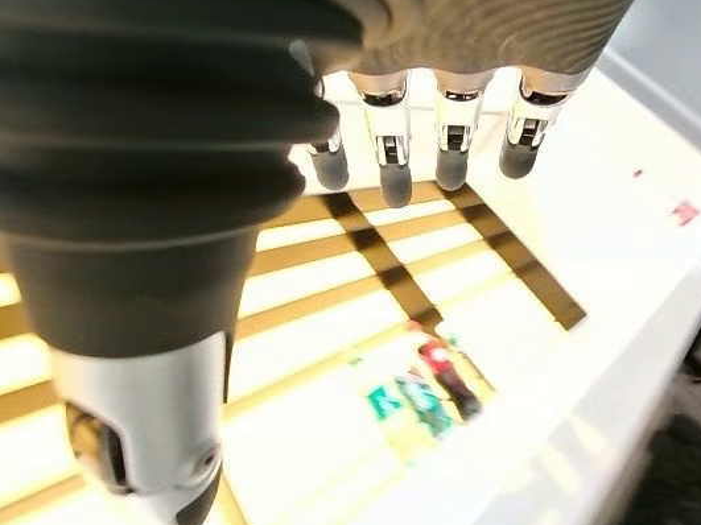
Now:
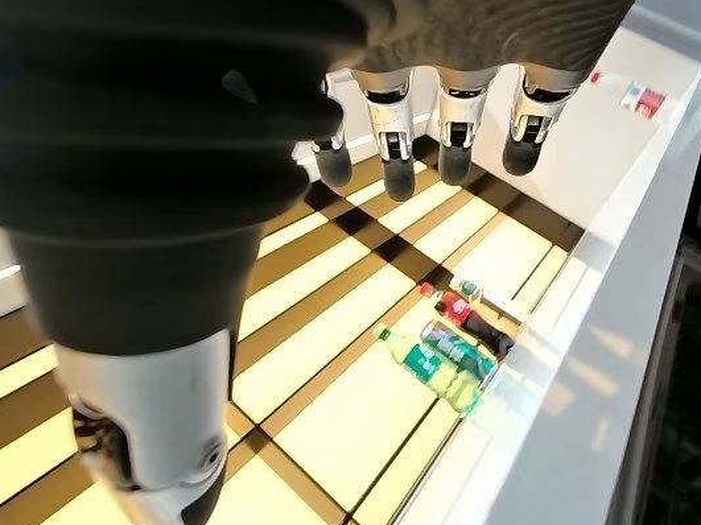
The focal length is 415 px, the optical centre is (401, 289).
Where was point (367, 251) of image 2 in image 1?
[371, 272]
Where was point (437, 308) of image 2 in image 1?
[420, 350]
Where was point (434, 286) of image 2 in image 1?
[421, 327]
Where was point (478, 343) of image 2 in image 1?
[448, 399]
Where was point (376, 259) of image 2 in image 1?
[374, 282]
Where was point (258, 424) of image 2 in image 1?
hidden
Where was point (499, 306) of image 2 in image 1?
[478, 367]
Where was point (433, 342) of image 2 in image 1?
[402, 384]
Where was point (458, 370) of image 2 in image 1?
[418, 420]
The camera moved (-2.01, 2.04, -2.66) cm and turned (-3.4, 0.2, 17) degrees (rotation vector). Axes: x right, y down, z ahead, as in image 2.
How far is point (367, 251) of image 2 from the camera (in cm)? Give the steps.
In image 1: (371, 272)
Lens distortion: small
With the camera's turn undone = (371, 272) rotated by (3.4, -0.2, -17) degrees = (362, 257)
Shift in y = 257 − 251 = 6 px, too small to triangulate
Estimated depth ≈ 105.0 cm
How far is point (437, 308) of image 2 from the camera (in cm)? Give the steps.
In image 1: (420, 350)
Lens distortion: small
With the camera's turn undone = (420, 350) rotated by (3.4, -0.2, -17) degrees = (432, 317)
Shift in y = 317 − 308 = 9 px, too small to triangulate
Estimated depth ≈ 90.3 cm
